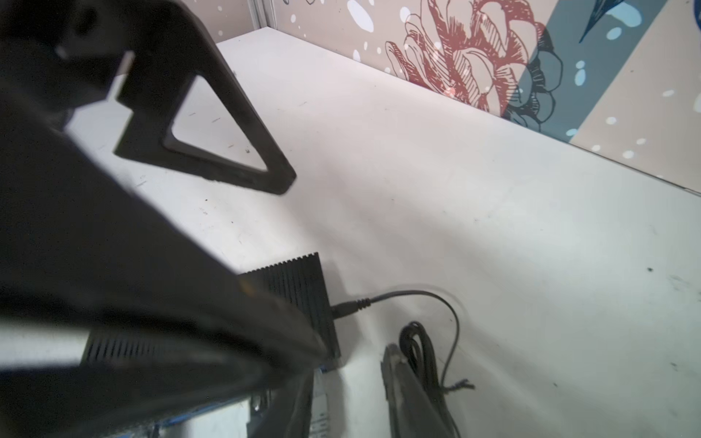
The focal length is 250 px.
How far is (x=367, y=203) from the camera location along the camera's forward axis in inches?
9.34

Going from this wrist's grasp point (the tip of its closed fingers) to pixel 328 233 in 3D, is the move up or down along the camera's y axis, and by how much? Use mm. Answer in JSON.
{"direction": "up", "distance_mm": 35}

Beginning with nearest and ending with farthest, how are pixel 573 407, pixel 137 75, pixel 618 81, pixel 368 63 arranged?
pixel 137 75, pixel 573 407, pixel 618 81, pixel 368 63

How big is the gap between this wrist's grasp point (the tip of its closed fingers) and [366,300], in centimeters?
8.8

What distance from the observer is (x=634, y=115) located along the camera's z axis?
271mm

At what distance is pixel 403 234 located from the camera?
0.215 m

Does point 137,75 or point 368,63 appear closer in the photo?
point 137,75

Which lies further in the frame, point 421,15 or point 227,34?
point 227,34

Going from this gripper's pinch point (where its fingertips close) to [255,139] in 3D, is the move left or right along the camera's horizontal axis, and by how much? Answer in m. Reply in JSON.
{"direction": "left", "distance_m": 0.045}

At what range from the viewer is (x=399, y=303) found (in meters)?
0.180

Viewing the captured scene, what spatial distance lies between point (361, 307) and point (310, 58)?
0.420 meters

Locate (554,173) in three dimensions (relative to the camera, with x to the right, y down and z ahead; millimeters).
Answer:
(217, -41, 259)

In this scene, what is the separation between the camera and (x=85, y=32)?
63 millimetres

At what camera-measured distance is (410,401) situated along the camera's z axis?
0.218 feet

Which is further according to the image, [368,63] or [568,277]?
[368,63]

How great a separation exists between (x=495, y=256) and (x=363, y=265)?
0.109 meters

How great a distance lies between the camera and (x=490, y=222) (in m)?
0.223

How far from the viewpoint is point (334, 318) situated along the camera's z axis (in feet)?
0.564

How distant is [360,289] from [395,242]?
50 mm

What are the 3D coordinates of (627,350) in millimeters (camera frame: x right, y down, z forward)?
(182, 83, 160)

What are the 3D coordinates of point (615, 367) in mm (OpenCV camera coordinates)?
(168, 90, 155)

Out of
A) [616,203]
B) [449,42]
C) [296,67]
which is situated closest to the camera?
[616,203]

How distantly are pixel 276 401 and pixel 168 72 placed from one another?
0.399 feet

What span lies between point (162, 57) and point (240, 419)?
0.575 ft

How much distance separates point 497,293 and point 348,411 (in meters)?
0.129

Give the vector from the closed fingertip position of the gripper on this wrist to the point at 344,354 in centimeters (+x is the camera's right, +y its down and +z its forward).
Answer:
(-0.2, 3.5, 6.6)

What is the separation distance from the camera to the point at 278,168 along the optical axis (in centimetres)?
13.1
